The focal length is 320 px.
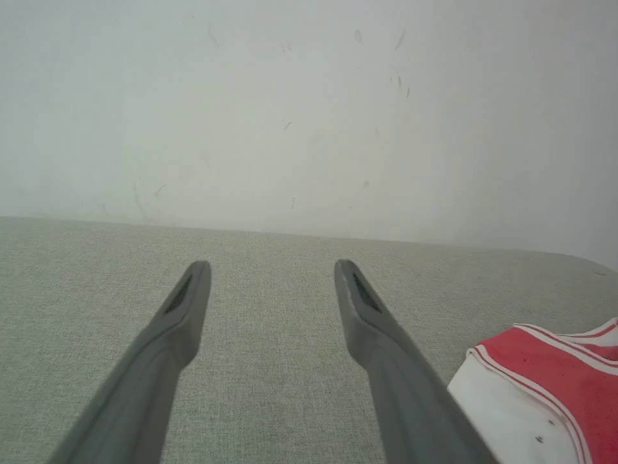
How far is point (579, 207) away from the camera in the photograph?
678mm

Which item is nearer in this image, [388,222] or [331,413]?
[331,413]

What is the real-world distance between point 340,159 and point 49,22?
1.479 ft

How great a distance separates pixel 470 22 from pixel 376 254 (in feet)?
1.213

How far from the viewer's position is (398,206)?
603 mm

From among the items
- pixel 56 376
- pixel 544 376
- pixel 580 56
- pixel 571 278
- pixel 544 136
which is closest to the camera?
pixel 56 376

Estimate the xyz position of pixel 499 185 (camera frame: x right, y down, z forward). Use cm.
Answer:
(35.5, -8.6, 61.8)

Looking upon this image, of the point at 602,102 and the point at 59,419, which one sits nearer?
the point at 59,419

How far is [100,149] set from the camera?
463 millimetres

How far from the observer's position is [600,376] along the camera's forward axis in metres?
0.252

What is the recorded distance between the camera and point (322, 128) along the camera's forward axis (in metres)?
0.506

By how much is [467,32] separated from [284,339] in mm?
506

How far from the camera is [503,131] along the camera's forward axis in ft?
1.846

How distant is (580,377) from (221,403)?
0.262m

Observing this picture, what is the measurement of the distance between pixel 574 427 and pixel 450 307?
0.132m

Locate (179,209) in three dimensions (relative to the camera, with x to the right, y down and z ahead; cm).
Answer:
(-22.4, -3.8, 53.5)

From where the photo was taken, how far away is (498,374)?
23.6 centimetres

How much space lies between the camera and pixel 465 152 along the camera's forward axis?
0.570 metres

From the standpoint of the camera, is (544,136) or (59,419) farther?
(544,136)

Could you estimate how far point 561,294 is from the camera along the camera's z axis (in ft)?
1.317

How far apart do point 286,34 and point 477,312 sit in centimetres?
41.8

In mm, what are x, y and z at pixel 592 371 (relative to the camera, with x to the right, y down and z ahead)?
(220, 108, 256)

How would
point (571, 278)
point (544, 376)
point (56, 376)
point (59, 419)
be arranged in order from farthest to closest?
point (571, 278)
point (544, 376)
point (56, 376)
point (59, 419)
